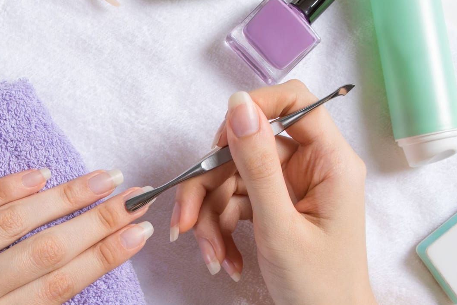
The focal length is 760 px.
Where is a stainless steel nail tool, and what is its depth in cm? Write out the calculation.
Location: (226, 155)
Endpoints: (125, 208), (354, 85)
Size in the image = √((354 − 125)² + (208 − 85)²) = 260 px
Real size ≈ 12.9 cm
Distance = focal length × real size ÷ size in the image = 760 × 12.9 ÷ 260 = 37.7 cm
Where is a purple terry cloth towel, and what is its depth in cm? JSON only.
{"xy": [12, 149], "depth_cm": 37.7}
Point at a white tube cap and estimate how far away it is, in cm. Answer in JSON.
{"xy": [430, 147], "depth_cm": 40.9}
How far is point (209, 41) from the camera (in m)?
0.43
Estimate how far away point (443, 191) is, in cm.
43.0
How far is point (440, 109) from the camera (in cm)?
40.6
